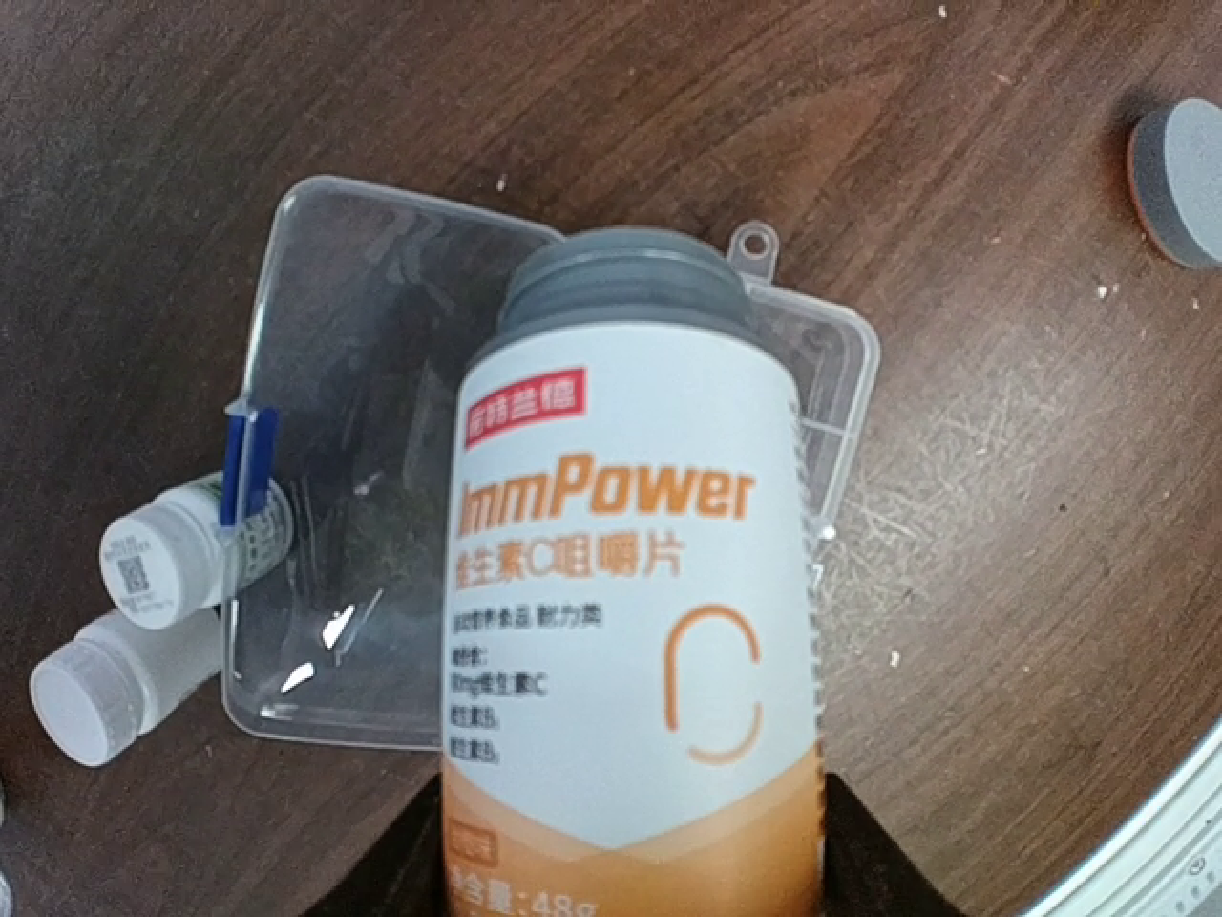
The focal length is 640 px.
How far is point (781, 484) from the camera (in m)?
0.077
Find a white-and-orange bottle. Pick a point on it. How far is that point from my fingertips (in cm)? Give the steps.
Where the fingertips would meet: at (634, 811), depth: about 9.3 cm
White-and-orange bottle: at (634, 768), depth: about 5.9 cm
Forward = object depth - fingertip depth = 5.9 - 9.3 = -3.4 cm
Right of the fingertips: about 0.0 cm
Down from the fingertips: about -2.4 cm
Straight-line distance = sqrt(forward^2 + right^2 + down^2) = sqrt((-3.4)^2 + 0.0^2 + (-2.4)^2) = 4.2 cm
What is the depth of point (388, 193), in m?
0.142
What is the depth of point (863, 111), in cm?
13.7
